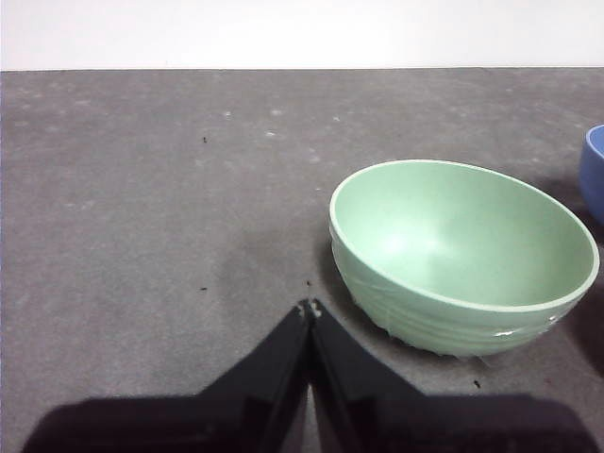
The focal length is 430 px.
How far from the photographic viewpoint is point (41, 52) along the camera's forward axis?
67.6 centimetres

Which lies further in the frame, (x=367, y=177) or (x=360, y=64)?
(x=360, y=64)

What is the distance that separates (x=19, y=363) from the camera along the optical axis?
9.62 inches

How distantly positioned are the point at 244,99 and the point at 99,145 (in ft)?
0.742

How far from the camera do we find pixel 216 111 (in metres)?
0.580

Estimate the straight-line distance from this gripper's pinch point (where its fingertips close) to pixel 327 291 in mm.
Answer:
176

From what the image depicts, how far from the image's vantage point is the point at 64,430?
0.052 meters

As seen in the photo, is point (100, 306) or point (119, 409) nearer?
point (119, 409)

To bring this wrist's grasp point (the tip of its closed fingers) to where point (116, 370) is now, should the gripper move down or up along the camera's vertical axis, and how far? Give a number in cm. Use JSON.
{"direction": "down", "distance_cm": 5.4}

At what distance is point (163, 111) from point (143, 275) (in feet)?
1.071

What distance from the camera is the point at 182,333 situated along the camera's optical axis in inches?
10.57

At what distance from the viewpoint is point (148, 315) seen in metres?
0.279

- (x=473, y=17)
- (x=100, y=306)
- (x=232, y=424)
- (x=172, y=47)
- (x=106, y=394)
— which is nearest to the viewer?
(x=232, y=424)

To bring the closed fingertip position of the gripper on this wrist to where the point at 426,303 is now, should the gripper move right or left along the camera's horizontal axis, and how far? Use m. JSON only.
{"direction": "right", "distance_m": 0.055}

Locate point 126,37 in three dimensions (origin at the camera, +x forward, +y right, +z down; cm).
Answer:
(69.2, -29.3, -30.5)

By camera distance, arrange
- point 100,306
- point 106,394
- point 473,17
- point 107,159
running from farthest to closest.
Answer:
1. point 473,17
2. point 107,159
3. point 100,306
4. point 106,394

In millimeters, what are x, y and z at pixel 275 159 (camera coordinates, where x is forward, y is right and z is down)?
(474, -38, -76)

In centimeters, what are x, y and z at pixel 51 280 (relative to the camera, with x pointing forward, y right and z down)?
(30.0, -17.9, 3.7)

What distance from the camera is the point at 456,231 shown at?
32.3 cm

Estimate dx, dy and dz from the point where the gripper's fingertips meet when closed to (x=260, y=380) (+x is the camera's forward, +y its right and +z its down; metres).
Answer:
(-0.049, -0.010, 0.003)

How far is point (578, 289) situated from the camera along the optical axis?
20.4cm

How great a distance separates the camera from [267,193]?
1.349ft

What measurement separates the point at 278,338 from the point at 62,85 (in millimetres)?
680

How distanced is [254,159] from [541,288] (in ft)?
1.019

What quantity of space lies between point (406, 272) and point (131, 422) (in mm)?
280

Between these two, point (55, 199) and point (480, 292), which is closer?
point (480, 292)

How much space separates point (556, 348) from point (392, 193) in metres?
0.147
